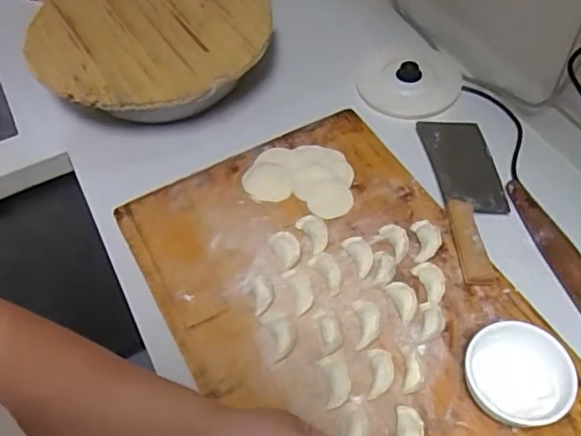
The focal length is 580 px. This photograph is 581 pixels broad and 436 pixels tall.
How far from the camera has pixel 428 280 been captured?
2.082ft

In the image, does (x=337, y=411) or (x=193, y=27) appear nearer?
(x=337, y=411)

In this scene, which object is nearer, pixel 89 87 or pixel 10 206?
pixel 89 87

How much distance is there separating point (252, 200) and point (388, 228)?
0.174 metres

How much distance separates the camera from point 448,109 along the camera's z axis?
0.827 meters

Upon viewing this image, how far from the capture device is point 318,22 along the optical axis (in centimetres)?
111.8

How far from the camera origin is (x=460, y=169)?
0.749m

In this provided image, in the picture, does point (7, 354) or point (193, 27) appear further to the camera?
point (193, 27)

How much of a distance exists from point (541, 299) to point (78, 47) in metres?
0.681

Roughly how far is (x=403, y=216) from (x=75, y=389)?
0.449 m

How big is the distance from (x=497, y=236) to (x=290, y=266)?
0.853 ft

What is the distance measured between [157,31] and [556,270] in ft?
1.981

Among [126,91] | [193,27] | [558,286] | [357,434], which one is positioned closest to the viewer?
[357,434]

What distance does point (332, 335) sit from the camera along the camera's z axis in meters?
0.600

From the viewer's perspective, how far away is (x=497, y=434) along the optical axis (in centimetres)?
55.4

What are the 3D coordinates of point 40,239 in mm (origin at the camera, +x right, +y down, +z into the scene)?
(-374, 32, 872)

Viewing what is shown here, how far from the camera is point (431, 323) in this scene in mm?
611

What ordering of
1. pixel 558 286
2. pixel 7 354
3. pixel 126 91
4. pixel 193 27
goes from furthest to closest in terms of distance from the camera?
pixel 193 27 → pixel 126 91 → pixel 558 286 → pixel 7 354

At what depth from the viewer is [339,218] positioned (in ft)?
2.318

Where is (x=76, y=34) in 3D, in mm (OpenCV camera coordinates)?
(-302, -259, 821)

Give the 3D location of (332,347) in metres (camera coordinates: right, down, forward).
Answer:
(0.043, 0.133, 0.598)

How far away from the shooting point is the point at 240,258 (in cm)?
68.6

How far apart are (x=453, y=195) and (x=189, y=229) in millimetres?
327
